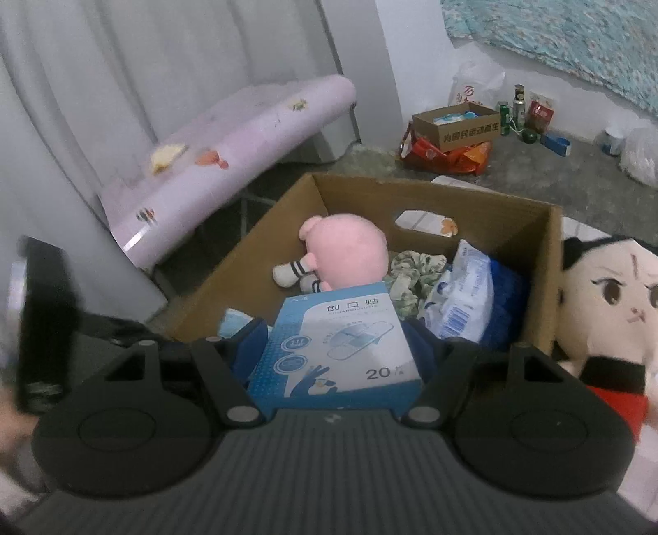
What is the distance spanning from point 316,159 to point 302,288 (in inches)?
47.92

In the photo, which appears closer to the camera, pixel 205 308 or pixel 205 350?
pixel 205 350

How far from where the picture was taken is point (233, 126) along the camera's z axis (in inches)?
30.66

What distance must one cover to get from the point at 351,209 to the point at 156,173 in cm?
64.0

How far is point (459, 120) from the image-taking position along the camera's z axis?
3.389 ft

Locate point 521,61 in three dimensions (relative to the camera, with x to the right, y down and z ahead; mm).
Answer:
(928, -937, 1079)

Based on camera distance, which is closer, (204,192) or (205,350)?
(205,350)

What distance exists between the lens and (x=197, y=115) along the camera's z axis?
1.08m

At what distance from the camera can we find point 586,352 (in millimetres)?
165

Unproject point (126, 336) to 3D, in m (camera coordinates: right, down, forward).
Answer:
(-0.161, 0.067, 0.191)

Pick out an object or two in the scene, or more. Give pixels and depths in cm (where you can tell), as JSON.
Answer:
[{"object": "blue-and-white packet", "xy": [460, 300], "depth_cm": 25.6}, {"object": "doll", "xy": [608, 296]}, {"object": "blue-and-white plaster box", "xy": [335, 350]}]

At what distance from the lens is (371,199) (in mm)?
349

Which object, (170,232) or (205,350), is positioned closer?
(205,350)

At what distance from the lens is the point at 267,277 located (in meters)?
0.34

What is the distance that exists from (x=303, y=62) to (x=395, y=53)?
0.39 metres

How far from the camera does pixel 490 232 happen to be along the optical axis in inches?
11.13

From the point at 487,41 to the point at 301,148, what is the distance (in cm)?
112.1

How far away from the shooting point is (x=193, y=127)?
0.95m
